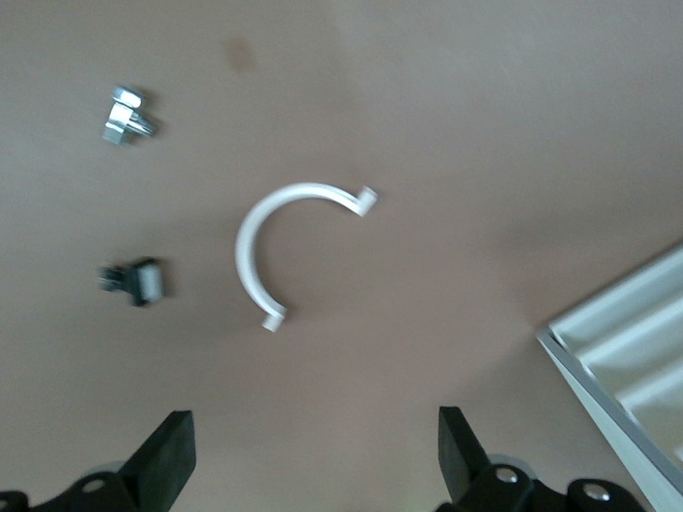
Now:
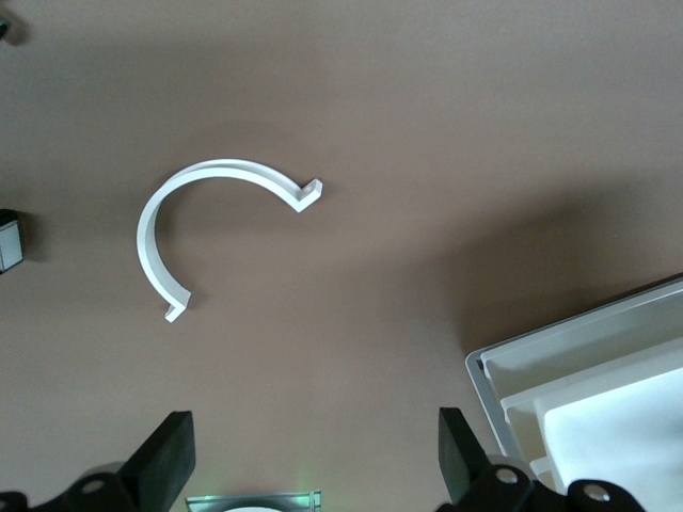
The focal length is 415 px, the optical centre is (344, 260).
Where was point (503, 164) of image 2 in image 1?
[519, 146]
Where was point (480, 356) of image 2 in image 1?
[550, 328]
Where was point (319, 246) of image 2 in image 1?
[382, 246]
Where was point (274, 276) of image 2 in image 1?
[350, 280]
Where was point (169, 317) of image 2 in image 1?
[270, 328]
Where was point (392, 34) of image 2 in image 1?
[404, 69]
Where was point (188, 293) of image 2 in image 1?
[283, 308]
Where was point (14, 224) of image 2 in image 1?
[155, 265]
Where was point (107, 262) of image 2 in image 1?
[219, 289]
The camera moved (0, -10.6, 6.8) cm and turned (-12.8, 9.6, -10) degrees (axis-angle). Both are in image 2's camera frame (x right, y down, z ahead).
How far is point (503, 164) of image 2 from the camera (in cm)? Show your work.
Same point in image 1: (519, 146)
Lens distortion: small
Without the rotation = (519, 146) rotated by (12.8, -9.6, 10) degrees = (478, 77)
Disparity in y = 77 − 164 = -87 px
Pixels from centre = 77 − 260 = -183 px
Depth = (focal length × move down − pixels from centre × move ahead) / disparity = (415 × (-10.6) − (-183) × 6.8) / (-87) = (-4399 − (-1244.4)) / (-87) = -3154.6 / (-87) = 36.3 cm
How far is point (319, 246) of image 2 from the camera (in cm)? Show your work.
Same point in image 1: (382, 246)
Lens distortion: small
Without the rotation = (382, 246) rotated by (12.8, -9.6, 10) degrees = (323, 152)
Disparity in y = 152 − 246 = -94 px
Pixels from centre = 152 − 260 = -108 px
Depth = (focal length × move down − pixels from centre × move ahead) / disparity = (415 × (-10.6) − (-108) × 6.8) / (-94) = (-4399 − (-734.4)) / (-94) = -3664.6 / (-94) = 39.0 cm
